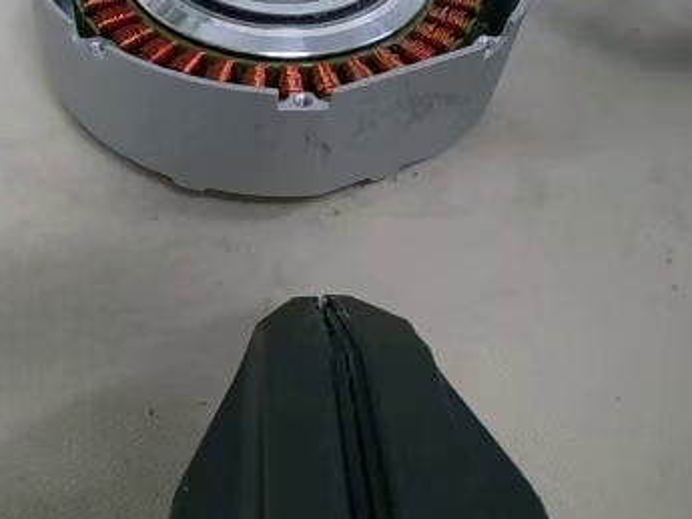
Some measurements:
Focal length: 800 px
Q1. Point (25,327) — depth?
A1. It's 11.9 cm away.

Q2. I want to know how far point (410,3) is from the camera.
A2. Around 14.5 cm.

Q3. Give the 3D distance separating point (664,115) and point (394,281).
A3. My estimate is 7.2 cm.

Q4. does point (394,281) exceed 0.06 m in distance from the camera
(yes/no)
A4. Yes

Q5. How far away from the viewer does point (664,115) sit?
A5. Roughly 16.7 cm.

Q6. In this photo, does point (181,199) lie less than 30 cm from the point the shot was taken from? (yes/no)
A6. Yes

